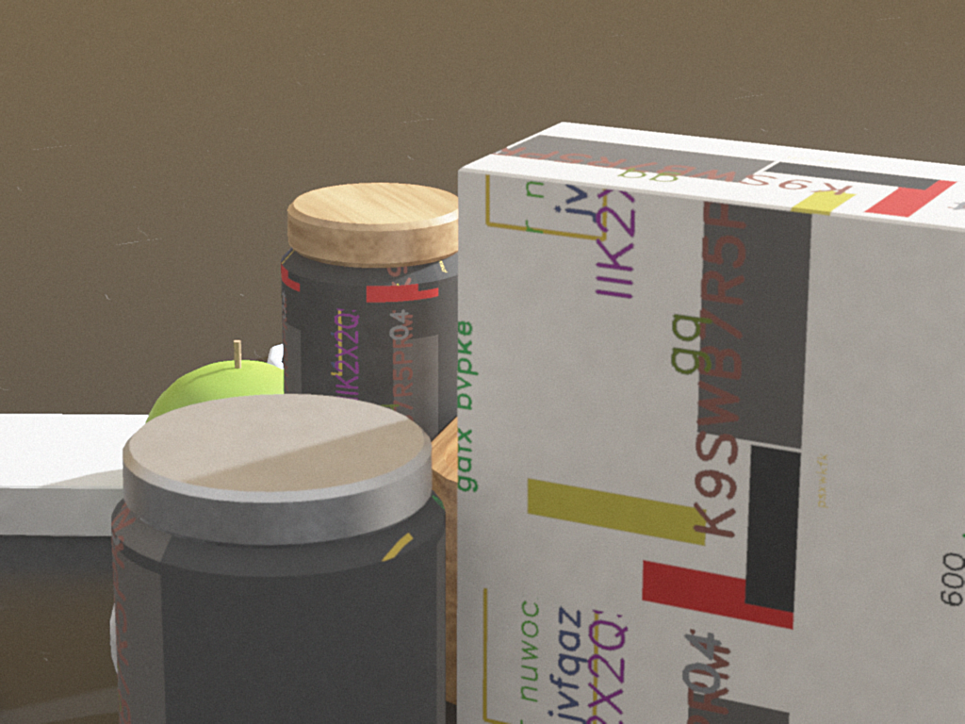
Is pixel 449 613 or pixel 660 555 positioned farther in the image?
pixel 449 613

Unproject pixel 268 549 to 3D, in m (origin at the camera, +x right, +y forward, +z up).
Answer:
(-0.053, 0.623, -0.046)

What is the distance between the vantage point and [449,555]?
31.51 inches

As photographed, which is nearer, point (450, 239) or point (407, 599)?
point (407, 599)

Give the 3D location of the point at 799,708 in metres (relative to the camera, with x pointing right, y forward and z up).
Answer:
(0.079, 0.629, -0.086)

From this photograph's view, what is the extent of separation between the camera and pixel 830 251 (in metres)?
0.59

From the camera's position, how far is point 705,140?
66.2 centimetres

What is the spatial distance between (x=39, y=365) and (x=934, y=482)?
63.5 cm

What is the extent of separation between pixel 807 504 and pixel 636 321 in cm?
6.1

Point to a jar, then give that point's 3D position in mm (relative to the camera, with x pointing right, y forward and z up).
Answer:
[280,567], at (-49, 621, -50)

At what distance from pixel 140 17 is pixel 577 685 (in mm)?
1432

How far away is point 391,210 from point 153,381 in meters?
0.31

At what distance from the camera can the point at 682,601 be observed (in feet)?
2.09

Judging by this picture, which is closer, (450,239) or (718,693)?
(718,693)

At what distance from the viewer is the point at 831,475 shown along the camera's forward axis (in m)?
0.61

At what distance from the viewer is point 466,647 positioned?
0.67 meters

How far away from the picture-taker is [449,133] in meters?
1.62

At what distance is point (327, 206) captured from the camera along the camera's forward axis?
0.86 metres
